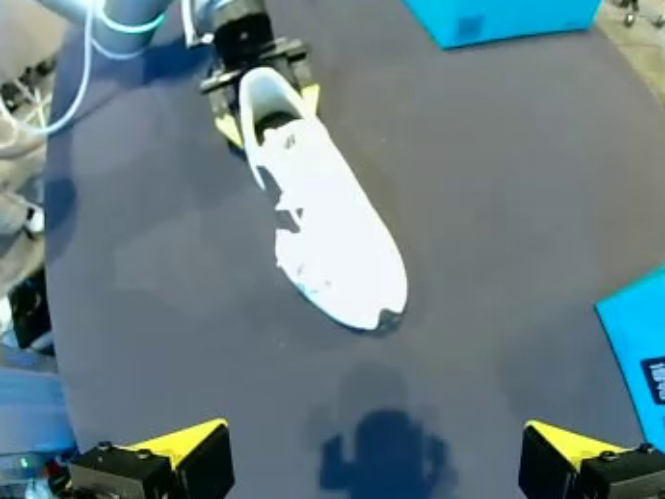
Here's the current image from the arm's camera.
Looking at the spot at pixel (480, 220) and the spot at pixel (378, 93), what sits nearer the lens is the spot at pixel (480, 220).
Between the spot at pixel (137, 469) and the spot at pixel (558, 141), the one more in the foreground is the spot at pixel (137, 469).
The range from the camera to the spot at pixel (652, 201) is 16.8 in.
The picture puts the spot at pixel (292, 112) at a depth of 17.8 in.
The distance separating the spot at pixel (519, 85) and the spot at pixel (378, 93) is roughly 8.0 in.
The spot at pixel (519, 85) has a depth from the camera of 19.7 in.
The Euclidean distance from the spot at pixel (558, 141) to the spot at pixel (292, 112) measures 13.5 in.
